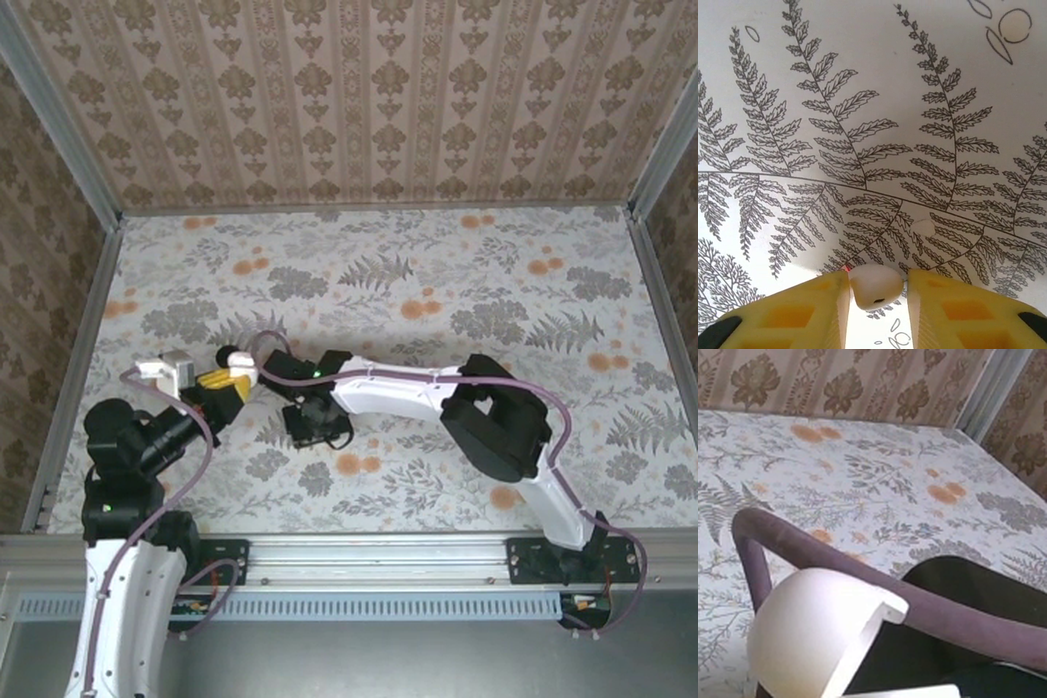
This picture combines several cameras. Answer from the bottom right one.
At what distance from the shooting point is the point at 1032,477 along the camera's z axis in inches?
38.95

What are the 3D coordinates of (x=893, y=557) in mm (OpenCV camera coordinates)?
(21, 34, 600)

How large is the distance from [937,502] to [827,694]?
0.676 metres

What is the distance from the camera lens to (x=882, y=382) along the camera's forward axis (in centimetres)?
89.0

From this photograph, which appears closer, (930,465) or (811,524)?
(811,524)

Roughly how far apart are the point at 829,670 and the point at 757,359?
70.9 centimetres

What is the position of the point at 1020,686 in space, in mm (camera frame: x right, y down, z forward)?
(30, 33, 122)

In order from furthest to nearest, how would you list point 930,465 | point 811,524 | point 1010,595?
point 930,465 → point 811,524 → point 1010,595

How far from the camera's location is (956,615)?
108 millimetres

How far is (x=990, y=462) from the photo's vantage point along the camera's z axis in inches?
36.89

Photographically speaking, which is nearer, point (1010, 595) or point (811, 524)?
point (1010, 595)

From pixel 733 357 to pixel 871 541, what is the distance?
28.7 cm

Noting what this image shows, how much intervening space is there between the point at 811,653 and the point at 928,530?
59.7 cm

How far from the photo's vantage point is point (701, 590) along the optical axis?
1.488ft

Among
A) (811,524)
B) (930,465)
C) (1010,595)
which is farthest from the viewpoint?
(930,465)

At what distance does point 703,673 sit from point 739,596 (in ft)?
0.277

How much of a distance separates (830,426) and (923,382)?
21.5 cm

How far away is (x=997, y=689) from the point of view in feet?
0.398

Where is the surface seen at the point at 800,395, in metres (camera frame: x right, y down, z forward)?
(-0.093, -0.167, 0.815)

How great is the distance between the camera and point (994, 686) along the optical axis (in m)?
0.121

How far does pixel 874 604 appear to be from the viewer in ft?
0.268

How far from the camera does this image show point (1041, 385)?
96.8cm
